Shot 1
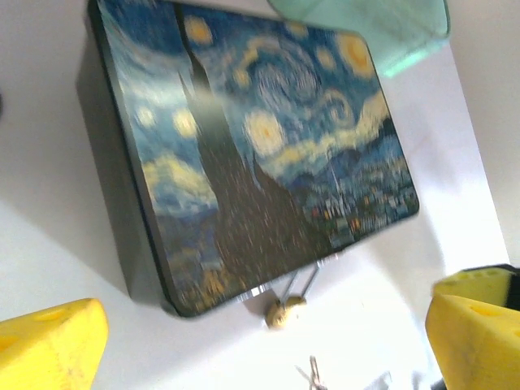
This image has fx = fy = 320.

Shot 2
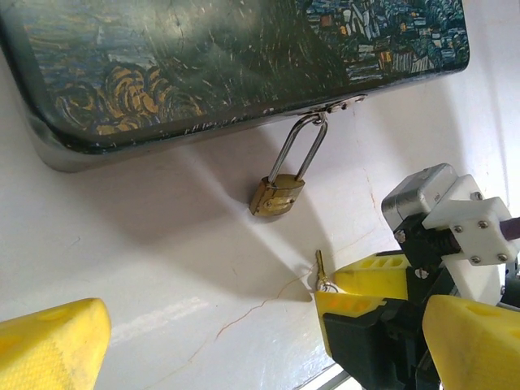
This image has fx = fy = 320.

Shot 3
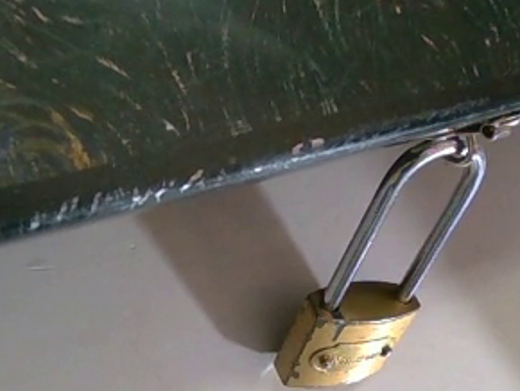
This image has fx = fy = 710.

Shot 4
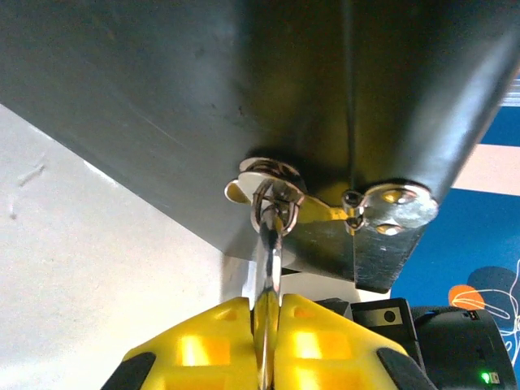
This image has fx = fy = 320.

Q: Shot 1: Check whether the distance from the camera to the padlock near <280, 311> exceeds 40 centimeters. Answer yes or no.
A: no
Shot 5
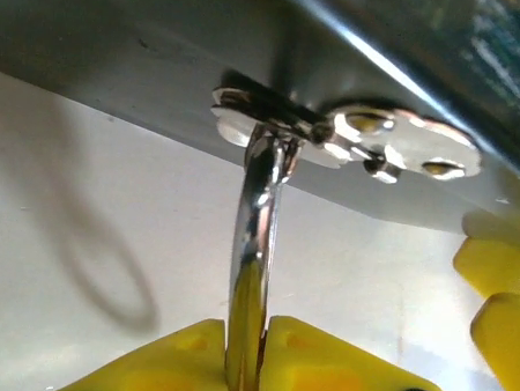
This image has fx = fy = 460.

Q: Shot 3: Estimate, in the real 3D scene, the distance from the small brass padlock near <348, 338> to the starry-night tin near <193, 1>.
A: Straight line: 10.1 centimeters.
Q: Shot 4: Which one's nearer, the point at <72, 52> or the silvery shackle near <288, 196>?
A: The point at <72, 52> sits closer.
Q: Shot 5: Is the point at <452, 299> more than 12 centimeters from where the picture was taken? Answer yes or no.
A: yes
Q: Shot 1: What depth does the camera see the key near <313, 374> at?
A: Estimated at 28.8 centimeters.
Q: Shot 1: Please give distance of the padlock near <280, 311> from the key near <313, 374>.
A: I'd say 8.1 centimeters.
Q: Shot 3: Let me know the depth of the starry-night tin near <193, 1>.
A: I'd estimate 7.8 centimeters.
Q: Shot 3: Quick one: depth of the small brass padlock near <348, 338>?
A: It's 15.9 centimeters away.
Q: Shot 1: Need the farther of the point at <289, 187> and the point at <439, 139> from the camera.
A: The point at <439, 139>, it's more distant.
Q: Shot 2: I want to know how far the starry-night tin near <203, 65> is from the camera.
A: 9.7 centimeters or so.
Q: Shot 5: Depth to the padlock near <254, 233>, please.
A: Its depth is about 7.3 centimeters.
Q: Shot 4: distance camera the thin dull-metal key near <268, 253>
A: Roughly 7.0 centimeters.
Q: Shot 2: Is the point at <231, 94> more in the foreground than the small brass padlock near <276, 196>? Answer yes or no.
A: yes
